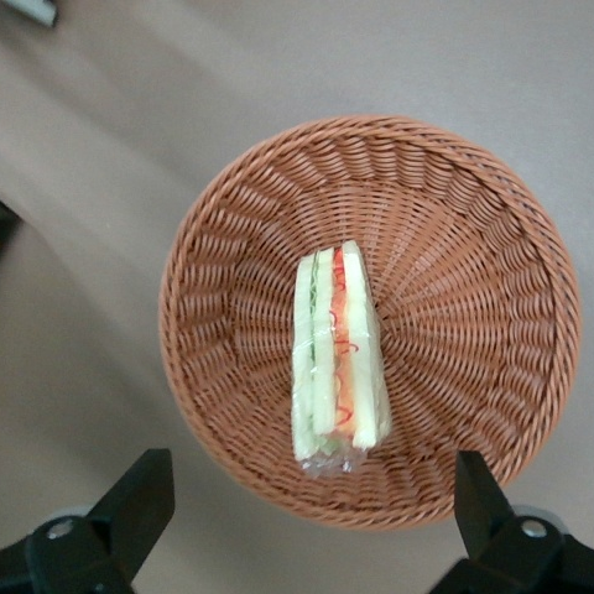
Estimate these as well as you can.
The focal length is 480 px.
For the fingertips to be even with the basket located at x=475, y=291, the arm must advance 19.9 cm.
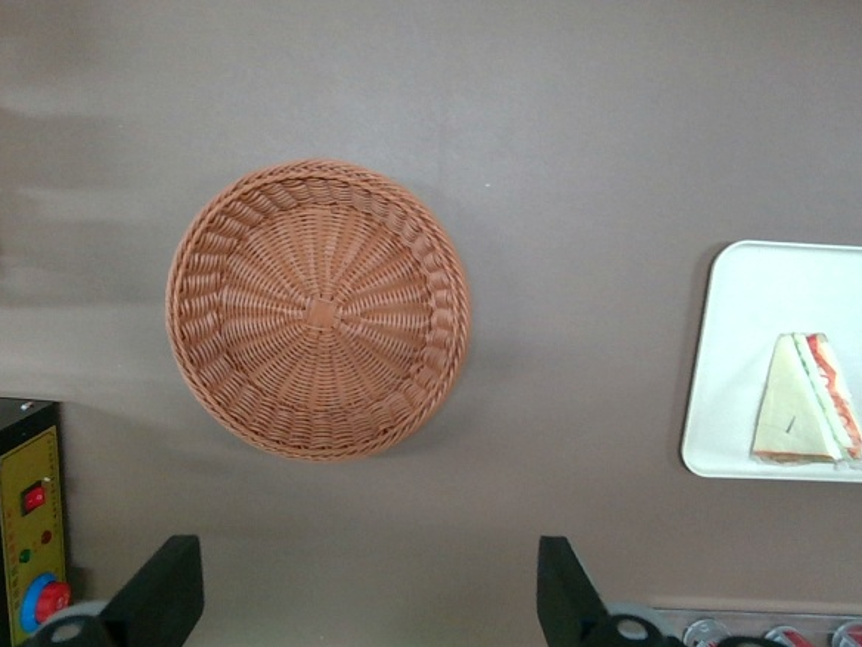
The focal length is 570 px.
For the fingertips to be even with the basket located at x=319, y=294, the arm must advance 43.9 cm.
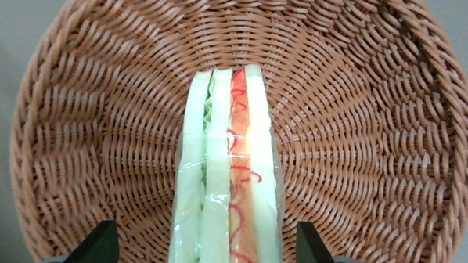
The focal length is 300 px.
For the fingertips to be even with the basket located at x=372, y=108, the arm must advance 7.7 cm.
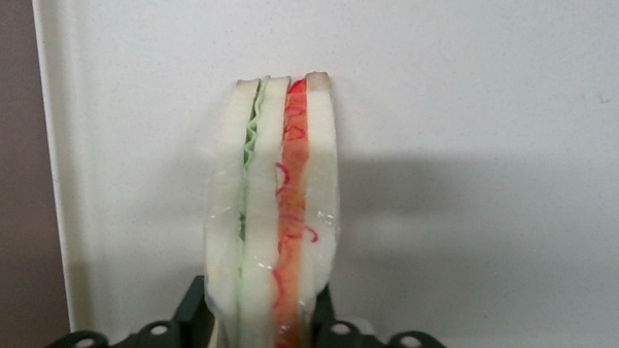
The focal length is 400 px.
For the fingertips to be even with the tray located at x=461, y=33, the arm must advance 5.2 cm.
